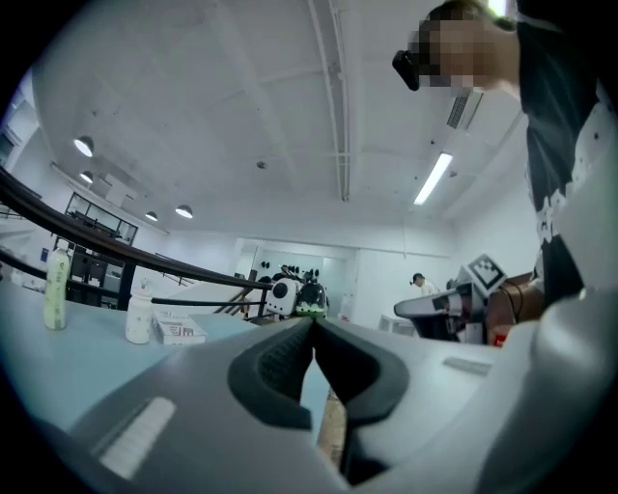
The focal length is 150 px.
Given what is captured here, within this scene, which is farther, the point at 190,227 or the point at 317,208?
the point at 190,227

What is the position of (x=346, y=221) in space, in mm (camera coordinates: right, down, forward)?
(866, -644, 3702)

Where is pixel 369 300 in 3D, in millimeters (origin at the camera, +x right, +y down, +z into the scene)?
(1274, 1229, 3058)

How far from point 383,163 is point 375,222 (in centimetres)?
147.0

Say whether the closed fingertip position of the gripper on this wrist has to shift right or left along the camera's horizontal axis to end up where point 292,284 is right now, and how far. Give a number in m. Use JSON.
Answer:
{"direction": "left", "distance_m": 0.243}

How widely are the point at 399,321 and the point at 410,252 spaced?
5.697ft

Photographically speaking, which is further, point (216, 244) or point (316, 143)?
point (216, 244)

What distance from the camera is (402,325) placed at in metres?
2.246

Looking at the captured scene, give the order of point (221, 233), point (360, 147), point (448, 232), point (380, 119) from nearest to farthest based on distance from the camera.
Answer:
point (380, 119) < point (360, 147) < point (448, 232) < point (221, 233)

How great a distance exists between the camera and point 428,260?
119.17 inches

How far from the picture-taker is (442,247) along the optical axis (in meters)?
3.011

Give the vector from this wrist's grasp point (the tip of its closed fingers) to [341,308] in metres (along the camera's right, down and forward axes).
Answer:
(0.875, 1.873, 4.159)

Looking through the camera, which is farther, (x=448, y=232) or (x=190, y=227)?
(x=190, y=227)

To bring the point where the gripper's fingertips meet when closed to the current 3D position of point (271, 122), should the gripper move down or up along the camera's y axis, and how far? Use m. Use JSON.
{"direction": "up", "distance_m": 2.289}

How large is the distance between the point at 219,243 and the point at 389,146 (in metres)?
5.319

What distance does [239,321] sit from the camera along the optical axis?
88.2cm

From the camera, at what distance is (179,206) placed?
122.21 inches

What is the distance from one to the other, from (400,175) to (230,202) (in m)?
5.072

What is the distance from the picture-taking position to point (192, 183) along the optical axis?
3903 millimetres

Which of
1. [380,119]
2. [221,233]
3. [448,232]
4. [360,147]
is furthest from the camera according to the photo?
[221,233]

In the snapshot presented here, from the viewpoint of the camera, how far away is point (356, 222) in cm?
364.5

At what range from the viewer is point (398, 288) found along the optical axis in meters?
3.006

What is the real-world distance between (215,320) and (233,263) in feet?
13.094

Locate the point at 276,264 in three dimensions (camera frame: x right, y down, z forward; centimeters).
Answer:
(-146.3, 76.0, 578.6)

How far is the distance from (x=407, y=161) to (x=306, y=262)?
4.569 meters

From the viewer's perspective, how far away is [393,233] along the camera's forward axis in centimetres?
339.0

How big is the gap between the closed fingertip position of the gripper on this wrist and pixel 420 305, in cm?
18.1
